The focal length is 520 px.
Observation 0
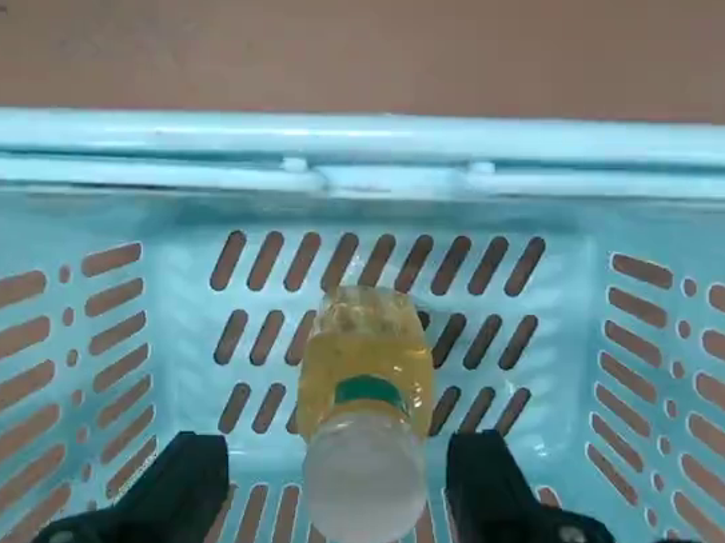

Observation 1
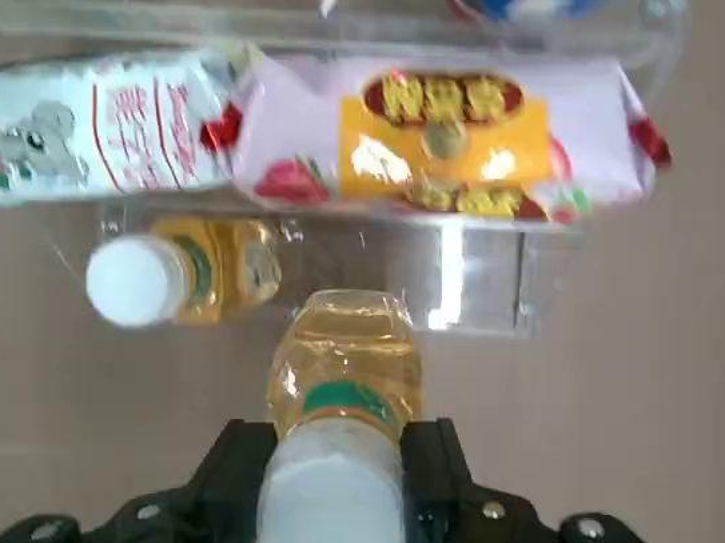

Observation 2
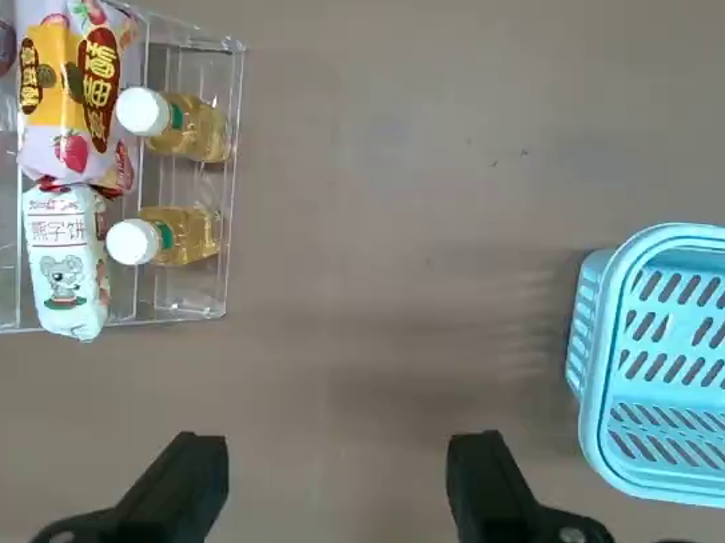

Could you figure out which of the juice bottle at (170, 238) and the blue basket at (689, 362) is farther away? the blue basket
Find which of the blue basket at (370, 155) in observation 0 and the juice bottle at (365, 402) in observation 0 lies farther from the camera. the juice bottle
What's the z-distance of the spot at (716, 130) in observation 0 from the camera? 4.6 inches
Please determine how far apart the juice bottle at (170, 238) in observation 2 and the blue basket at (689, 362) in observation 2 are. 23.2 inches
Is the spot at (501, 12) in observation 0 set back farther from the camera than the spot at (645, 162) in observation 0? yes
